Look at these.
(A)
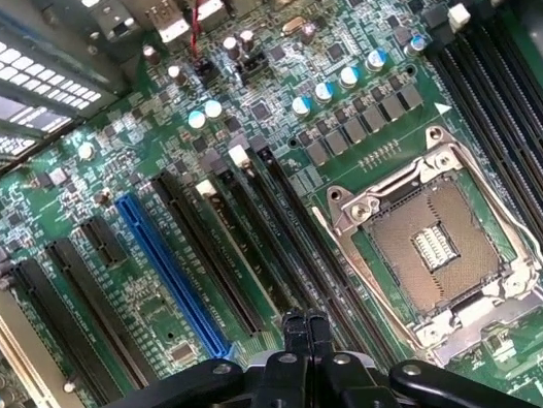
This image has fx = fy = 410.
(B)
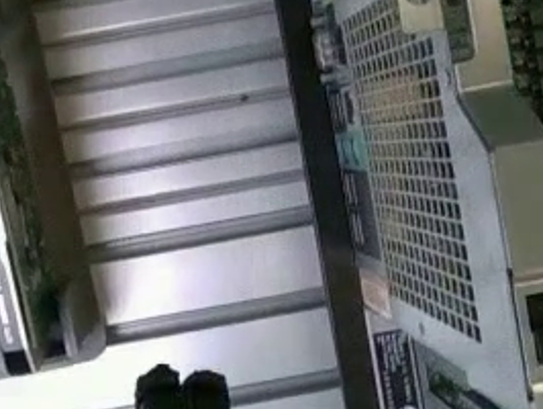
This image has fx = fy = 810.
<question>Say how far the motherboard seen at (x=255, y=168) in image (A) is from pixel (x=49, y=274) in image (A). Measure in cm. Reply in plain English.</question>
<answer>The direct distance between the motherboard seen at (x=255, y=168) in image (A) and pixel (x=49, y=274) in image (A) works out to 11.6 centimeters.</answer>
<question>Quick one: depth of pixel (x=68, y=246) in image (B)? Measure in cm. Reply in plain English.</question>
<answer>The depth of pixel (x=68, y=246) in image (B) is 35.6 centimeters.</answer>
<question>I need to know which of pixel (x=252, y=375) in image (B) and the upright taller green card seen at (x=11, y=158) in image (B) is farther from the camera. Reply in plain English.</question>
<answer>Between the upright taller green card seen at (x=11, y=158) in image (B) and pixel (x=252, y=375) in image (B), the one that lies farther from the camera is pixel (x=252, y=375) in image (B).</answer>
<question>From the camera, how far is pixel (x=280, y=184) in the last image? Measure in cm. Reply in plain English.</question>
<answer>Relative to the camera, pixel (x=280, y=184) in the last image sits at a depth of 38.1 centimeters.</answer>
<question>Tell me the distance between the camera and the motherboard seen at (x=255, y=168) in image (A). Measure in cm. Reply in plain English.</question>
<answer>The motherboard seen at (x=255, y=168) in image (A) sits 19.3 centimeters from the camera.</answer>
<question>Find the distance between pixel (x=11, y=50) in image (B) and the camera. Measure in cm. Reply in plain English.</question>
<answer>The scene depth at pixel (x=11, y=50) in image (B) is 34.7 centimeters.</answer>
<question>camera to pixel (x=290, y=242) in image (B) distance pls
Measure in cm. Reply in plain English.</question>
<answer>Pixel (x=290, y=242) in image (B) is at a depth of 38.3 centimeters.</answer>
